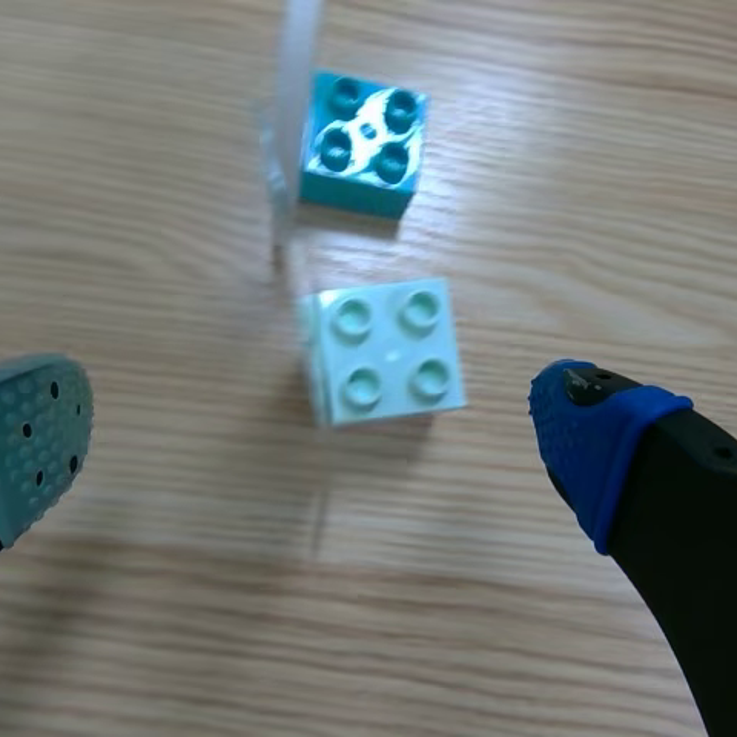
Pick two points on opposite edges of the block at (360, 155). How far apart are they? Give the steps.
Actual size ≈ 3.5 cm
Edge pixels: (352, 209), (373, 83)
Apparent size = sqrt((373 - 352)^2 + (209 - 83)^2) = 128 px
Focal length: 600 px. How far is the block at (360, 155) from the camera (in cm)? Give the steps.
Depth = focal length * actual size / apparent size = 600 * 3.5 / 128 = 16.4 cm
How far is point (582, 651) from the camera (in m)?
0.18
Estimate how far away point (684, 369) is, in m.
0.19
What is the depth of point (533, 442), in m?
0.18
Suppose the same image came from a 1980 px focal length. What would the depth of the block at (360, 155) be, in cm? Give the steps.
Depth = focal length * actual size / apparent size = 1980 * 3.5 / 128 = 54.1 cm
